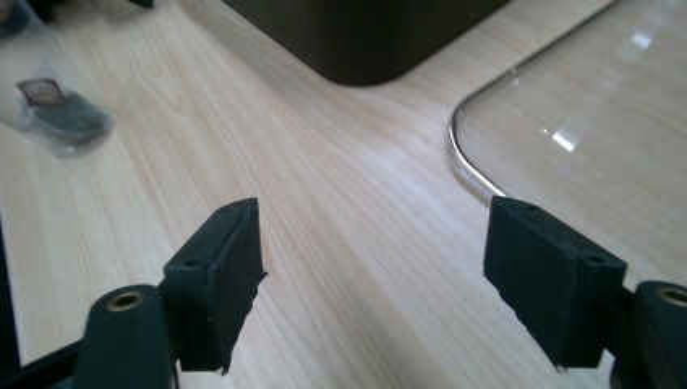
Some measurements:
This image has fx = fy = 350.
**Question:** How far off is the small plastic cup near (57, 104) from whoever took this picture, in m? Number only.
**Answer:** 0.221

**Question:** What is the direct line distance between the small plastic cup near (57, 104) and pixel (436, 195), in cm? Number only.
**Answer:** 23.9

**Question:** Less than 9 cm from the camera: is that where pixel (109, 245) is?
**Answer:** No.

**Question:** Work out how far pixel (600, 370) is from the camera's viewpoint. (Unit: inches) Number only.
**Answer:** 4.9

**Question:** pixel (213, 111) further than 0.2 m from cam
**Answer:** Yes.

